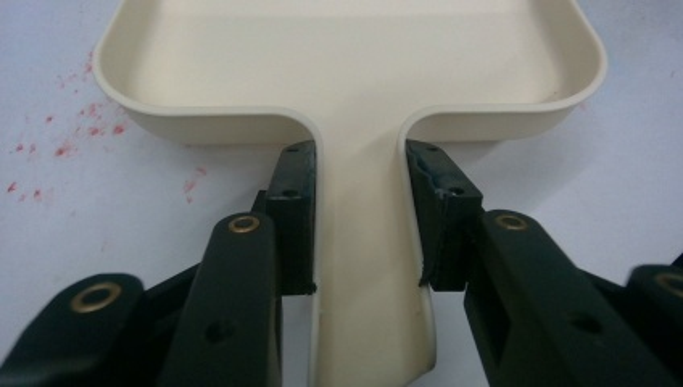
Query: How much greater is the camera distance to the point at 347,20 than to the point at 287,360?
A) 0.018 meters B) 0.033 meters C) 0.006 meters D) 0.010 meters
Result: B) 0.033 meters
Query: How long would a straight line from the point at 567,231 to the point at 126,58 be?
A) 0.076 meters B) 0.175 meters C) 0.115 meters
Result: B) 0.175 meters
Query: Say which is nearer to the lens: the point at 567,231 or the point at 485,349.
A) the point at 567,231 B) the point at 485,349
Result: B) the point at 485,349
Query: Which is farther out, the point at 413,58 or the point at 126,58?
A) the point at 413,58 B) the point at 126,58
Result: A) the point at 413,58
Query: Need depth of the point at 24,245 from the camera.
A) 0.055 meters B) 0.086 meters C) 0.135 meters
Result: C) 0.135 meters
